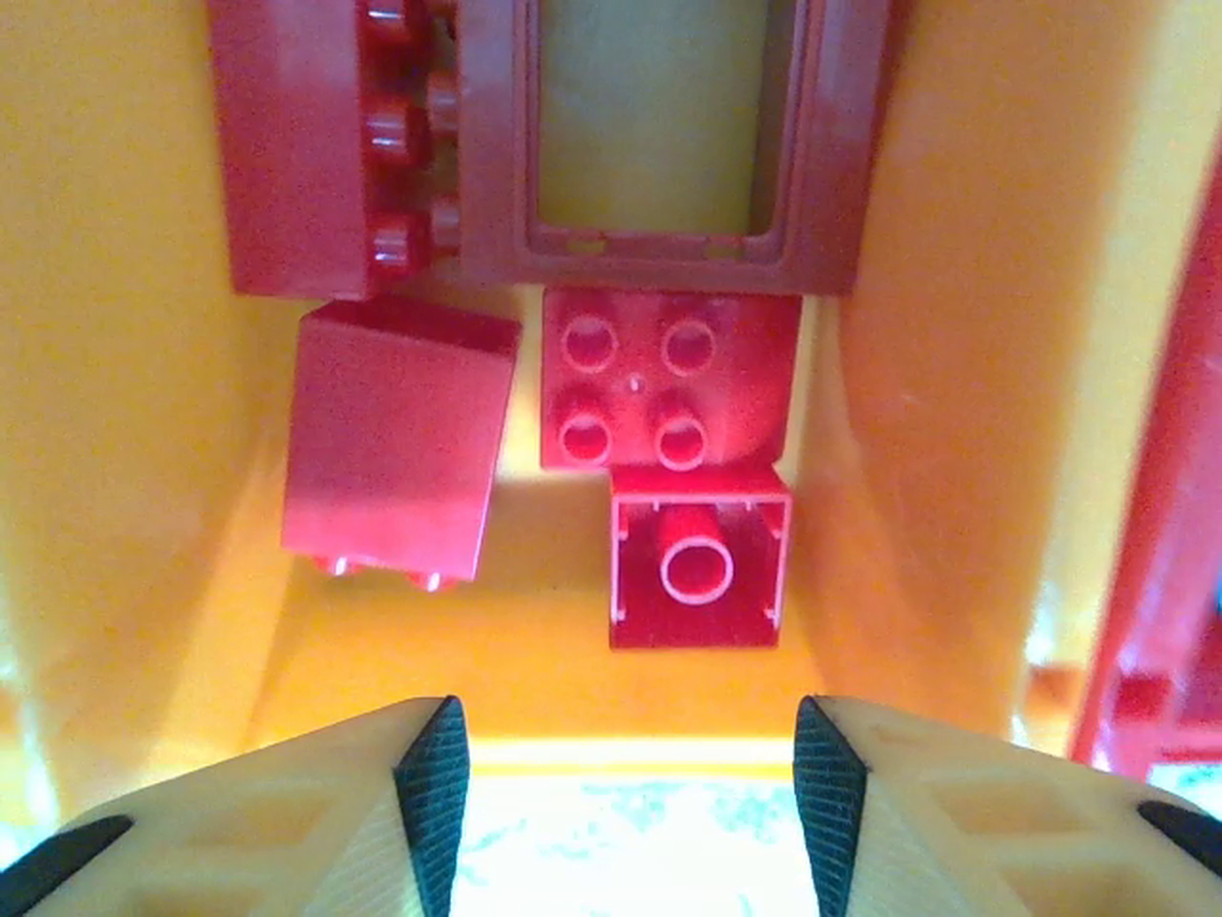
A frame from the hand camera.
From the point of view of a person staring straight into this camera, is the yellow bin at 134,478 toward their left or right?
=> right
In a 1x2 grid whose cells are indexed by decreasing x, which cell contains the yellow bin at 134,478, column 0 or column 1?
=> column 1
